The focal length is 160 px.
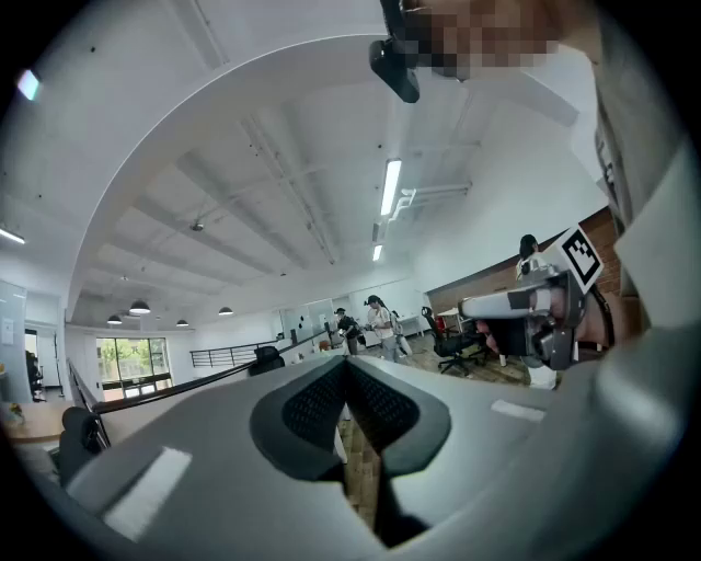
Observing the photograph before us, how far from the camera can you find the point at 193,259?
364.5 cm

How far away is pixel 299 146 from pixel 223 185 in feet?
4.755

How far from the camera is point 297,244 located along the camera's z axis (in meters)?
4.717

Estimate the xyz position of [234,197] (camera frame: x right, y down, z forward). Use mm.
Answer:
(-2002, -1447, 2449)

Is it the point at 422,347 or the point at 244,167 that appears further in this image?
the point at 422,347

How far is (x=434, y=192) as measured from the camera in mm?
2604

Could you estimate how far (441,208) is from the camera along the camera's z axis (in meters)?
3.560

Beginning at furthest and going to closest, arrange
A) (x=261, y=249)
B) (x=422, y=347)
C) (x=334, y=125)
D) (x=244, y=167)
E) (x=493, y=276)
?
(x=261, y=249)
(x=422, y=347)
(x=493, y=276)
(x=244, y=167)
(x=334, y=125)

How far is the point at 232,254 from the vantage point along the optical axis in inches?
161.34

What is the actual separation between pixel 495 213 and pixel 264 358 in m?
3.947

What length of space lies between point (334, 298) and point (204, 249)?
169.58 inches

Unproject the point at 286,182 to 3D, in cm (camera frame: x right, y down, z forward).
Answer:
(-95.3, -151.1, 229.6)

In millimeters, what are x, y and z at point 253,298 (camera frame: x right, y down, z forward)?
(-3562, 757, 5788)

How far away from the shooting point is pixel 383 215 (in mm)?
3015

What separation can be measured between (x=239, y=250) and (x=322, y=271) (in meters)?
2.885

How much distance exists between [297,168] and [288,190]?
39.8cm

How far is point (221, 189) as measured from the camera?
2202mm

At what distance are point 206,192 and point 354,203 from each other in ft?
8.996

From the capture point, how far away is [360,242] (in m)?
5.186

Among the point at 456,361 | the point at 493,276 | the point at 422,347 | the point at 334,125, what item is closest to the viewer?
the point at 334,125

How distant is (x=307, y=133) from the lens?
1.716 m

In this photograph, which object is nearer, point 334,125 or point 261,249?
point 334,125

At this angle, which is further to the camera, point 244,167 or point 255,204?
point 255,204
